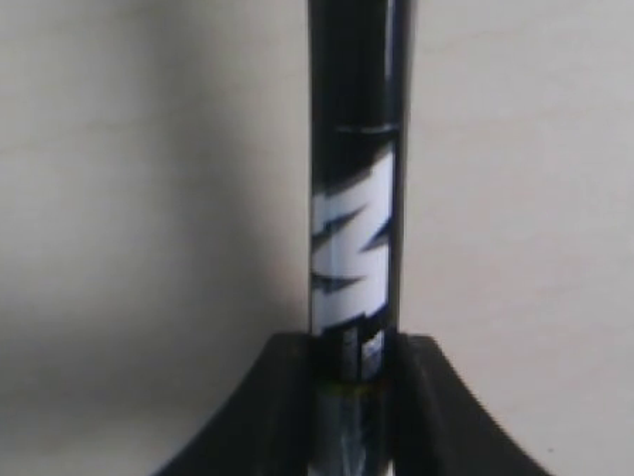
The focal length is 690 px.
(1) How far off is the spot at <621, 407> from whoever took this picture in millimeters?
Solution: I'd say 144 millimetres.
(2) need distance the spot at <407, 151> to the spot at <631, 209>
Report lengths in millimeters.
Solution: About 48 millimetres.
(3) Guess how far the spot at <425, 123> is from the lens. Report lengths in millimeters.
Solution: Maybe 123 millimetres.
(4) I need to know: is the spot at <631, 209> over 200 millimetres from the camera?
Solution: no
(5) I need the actual distance from the spot at <425, 123> to the spot at <621, 407>, not the on-screen one. Report lengths in millimeters.
Solution: About 74 millimetres, straight-line.
(6) Give the depth of the spot at <631, 33> relative to the camera. Report lengths in millimeters.
Solution: It's 122 millimetres away.
(7) I want to know how far the spot at <407, 151> is from the camera. Report lengths in millimeters.
Solution: Maybe 117 millimetres.
